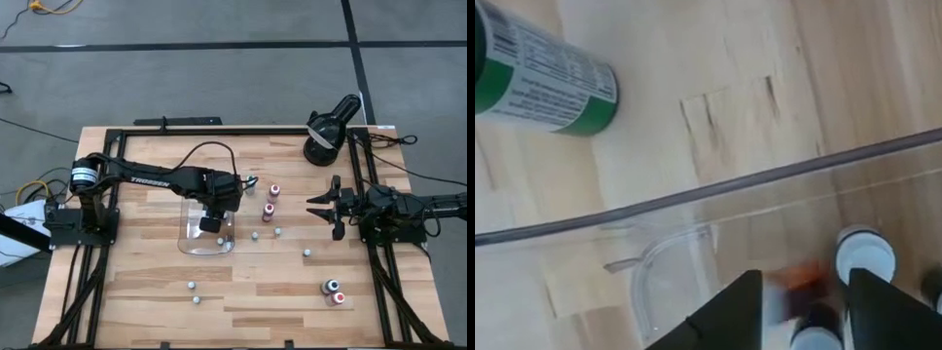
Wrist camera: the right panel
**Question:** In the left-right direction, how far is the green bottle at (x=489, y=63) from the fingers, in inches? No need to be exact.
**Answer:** left: 3 inches

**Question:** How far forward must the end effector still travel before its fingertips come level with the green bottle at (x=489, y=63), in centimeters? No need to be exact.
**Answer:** about 2 centimeters

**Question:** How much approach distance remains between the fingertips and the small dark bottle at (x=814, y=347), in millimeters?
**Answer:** about 11 millimeters

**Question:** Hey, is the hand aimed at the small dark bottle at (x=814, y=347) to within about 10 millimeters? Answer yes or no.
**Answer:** no

